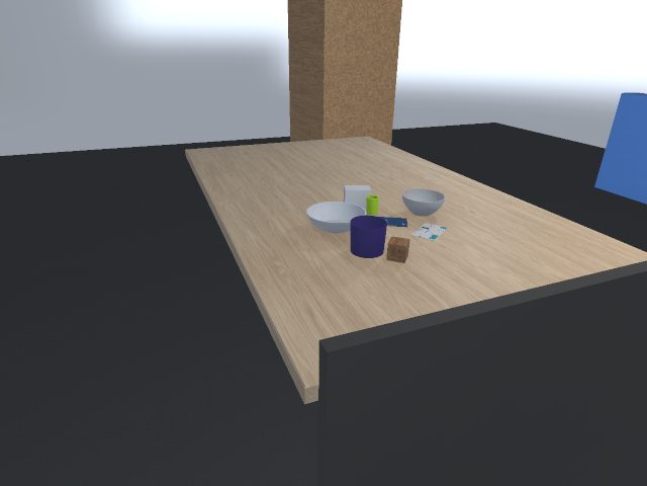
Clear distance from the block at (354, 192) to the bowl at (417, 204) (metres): 0.077 meters
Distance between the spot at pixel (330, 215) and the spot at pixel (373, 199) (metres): 0.114 meters
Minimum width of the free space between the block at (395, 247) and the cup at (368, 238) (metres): 0.011 meters
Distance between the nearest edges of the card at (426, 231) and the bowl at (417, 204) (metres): 0.031 meters
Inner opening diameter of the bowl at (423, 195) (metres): 0.100 meters
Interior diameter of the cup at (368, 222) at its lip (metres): 0.071 meters
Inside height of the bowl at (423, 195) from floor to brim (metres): 0.040 meters
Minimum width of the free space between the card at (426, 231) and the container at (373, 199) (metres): 0.119 meters
